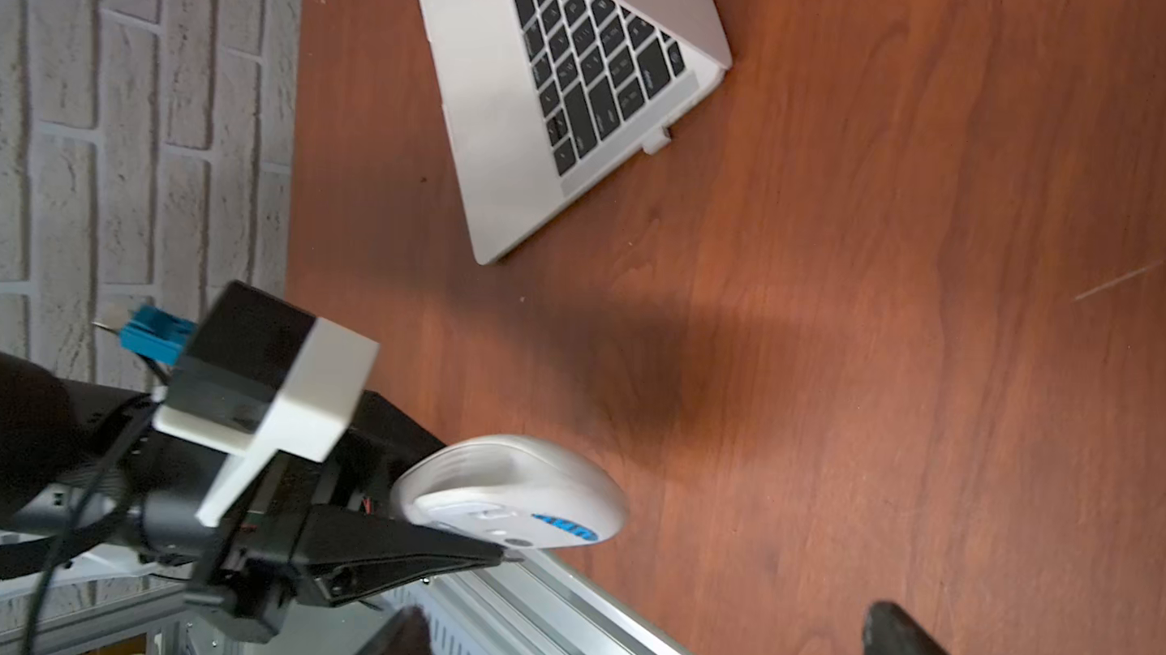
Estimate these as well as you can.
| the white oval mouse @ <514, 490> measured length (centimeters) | 9.4 |
